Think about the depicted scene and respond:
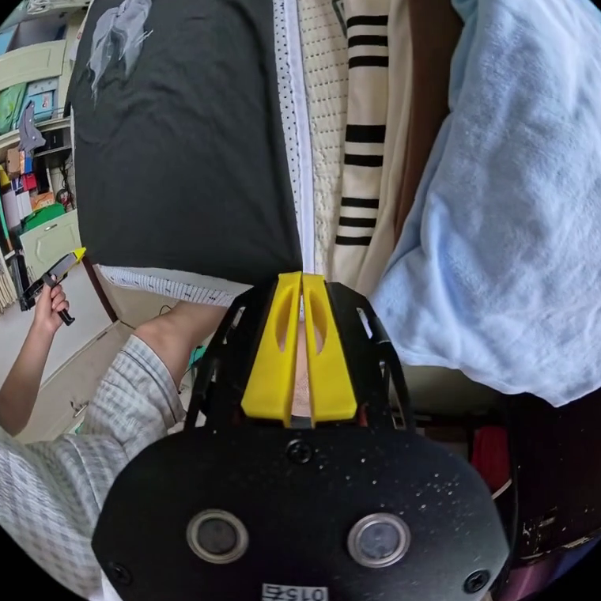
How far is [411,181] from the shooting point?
152 millimetres

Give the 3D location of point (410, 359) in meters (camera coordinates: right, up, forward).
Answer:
(0.102, -0.056, 0.191)

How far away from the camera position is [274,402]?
64mm

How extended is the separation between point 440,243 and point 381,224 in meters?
0.07

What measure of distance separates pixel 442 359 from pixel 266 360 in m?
0.17

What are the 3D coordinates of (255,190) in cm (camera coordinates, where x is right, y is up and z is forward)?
(-4.8, 11.5, 21.5)

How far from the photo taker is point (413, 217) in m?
0.15

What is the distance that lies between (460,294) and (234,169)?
240mm

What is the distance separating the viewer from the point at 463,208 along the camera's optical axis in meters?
0.11

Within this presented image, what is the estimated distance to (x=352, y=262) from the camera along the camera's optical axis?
222mm

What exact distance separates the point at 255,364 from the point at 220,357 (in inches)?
0.54

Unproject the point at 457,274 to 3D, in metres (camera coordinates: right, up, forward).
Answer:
(0.110, 0.016, 0.132)

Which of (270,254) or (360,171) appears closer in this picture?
(360,171)

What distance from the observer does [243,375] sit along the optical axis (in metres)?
0.07

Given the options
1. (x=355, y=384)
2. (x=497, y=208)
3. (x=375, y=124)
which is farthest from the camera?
(x=375, y=124)

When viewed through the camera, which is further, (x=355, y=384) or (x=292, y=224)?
(x=292, y=224)

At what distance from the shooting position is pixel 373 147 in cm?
16.0

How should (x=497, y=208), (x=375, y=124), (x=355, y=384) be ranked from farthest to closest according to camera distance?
(x=375, y=124) > (x=497, y=208) > (x=355, y=384)

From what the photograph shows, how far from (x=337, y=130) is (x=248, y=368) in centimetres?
21.3

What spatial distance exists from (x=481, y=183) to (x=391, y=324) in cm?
12.8

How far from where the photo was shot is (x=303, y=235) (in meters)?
0.23

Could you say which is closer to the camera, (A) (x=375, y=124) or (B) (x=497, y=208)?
(B) (x=497, y=208)

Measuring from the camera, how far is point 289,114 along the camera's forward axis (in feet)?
0.54
